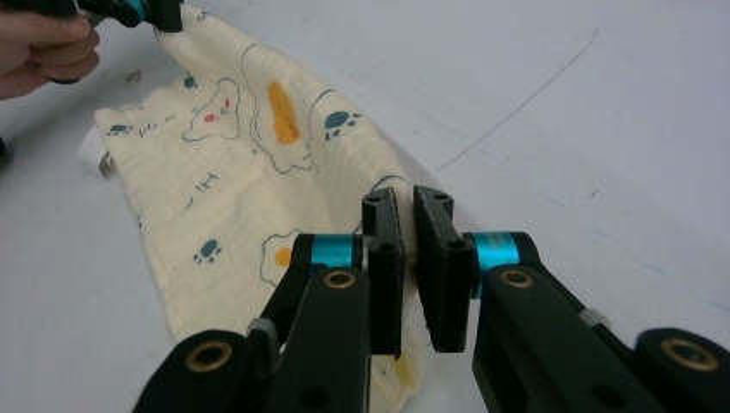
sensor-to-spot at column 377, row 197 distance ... 9.9 cm
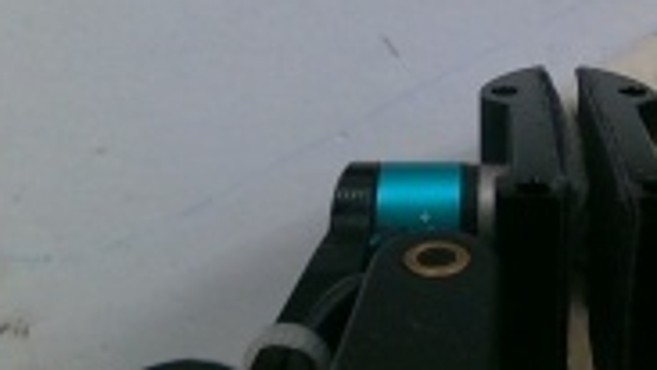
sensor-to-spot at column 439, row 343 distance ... 6.2 cm
